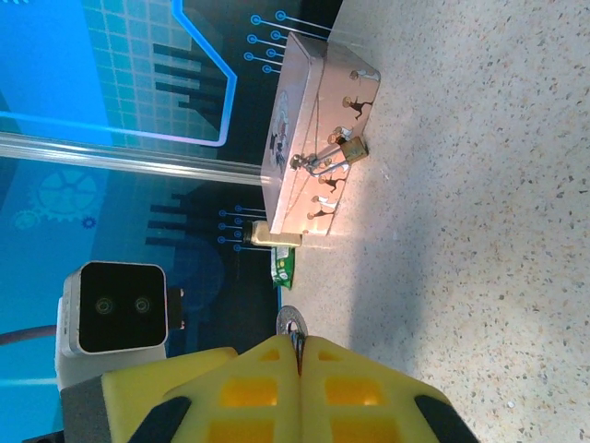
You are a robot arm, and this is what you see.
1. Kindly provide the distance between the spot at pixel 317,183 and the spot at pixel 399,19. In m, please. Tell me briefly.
Close to 0.207 m.
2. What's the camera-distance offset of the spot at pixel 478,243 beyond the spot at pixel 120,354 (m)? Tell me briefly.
Roughly 0.075 m.
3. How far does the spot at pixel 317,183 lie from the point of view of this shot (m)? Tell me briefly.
Around 0.478 m.
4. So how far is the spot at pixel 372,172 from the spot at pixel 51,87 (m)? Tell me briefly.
Approximately 0.687 m.
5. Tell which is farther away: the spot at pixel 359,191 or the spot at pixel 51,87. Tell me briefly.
The spot at pixel 51,87, I'd say.
